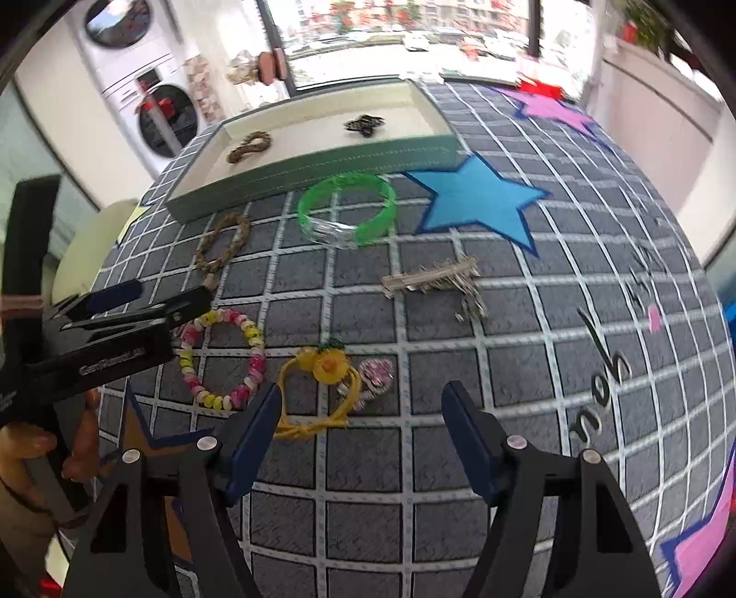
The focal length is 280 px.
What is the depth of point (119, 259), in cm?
25.7
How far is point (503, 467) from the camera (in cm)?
6.4
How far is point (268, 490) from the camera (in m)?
0.122
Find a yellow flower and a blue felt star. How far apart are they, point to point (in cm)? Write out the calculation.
Yellow flower: at (330, 368), depth ≈ 13.7 cm
Blue felt star: at (474, 194), depth ≈ 20.0 cm
Offset in the image plane ≈ 16.2 cm
Depth offset = 20.0 - 13.7 = 6.3 cm
Distance = sqrt(offset in the image plane^2 + depth offset^2) = sqrt(16.2^2 + 6.3^2) = 17.4 cm
